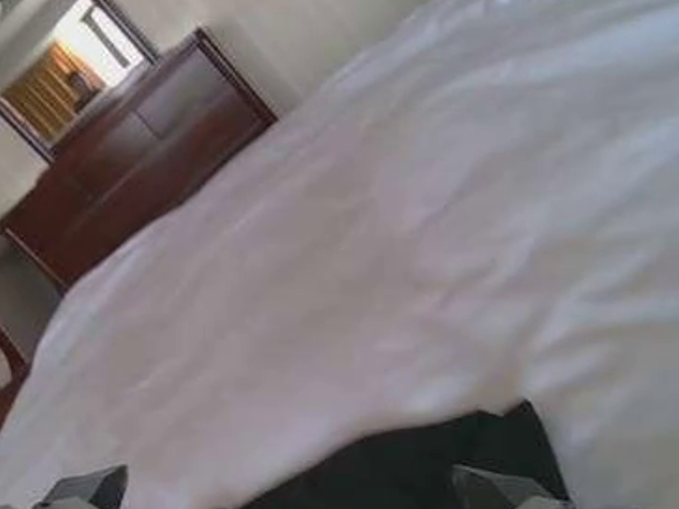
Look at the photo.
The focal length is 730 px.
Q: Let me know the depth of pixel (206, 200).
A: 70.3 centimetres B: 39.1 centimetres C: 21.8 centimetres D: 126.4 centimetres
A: D
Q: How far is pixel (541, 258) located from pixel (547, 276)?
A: 1.8 centimetres
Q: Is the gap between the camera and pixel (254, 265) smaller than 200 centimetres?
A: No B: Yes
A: B
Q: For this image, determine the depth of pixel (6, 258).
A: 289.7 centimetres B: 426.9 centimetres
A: A
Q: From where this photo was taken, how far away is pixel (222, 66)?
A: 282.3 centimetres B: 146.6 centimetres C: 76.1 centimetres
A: A
